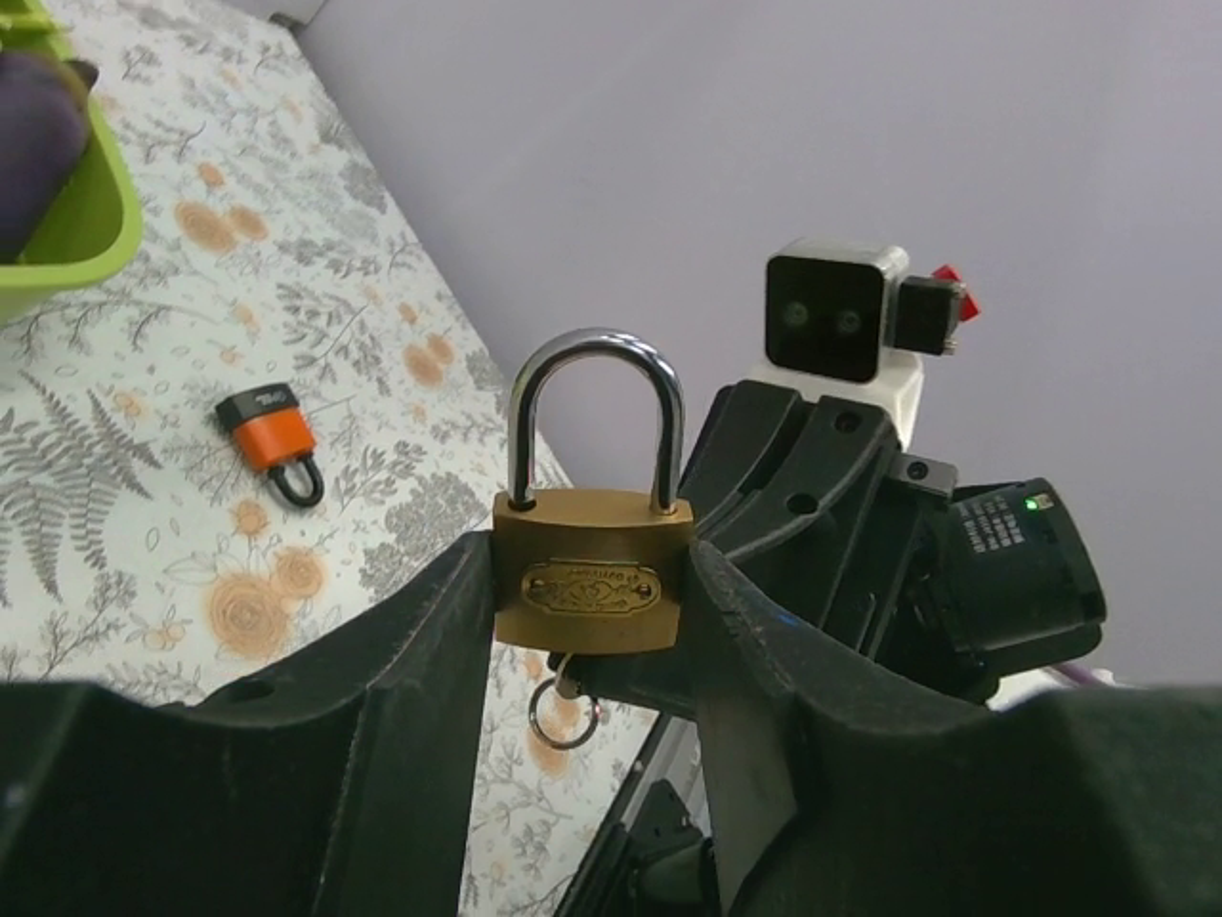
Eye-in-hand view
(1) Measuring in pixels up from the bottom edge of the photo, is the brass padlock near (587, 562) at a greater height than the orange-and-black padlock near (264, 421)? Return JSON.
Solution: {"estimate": "no"}
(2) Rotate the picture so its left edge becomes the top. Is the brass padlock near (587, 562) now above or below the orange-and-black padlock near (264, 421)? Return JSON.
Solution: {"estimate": "below"}
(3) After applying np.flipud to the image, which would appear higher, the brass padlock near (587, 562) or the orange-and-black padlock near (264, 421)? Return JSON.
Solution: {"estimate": "the brass padlock"}
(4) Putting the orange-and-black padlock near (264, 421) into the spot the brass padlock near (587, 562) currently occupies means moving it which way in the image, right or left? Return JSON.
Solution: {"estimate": "right"}
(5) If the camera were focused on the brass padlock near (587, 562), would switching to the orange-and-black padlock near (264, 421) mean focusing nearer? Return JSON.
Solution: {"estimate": "no"}
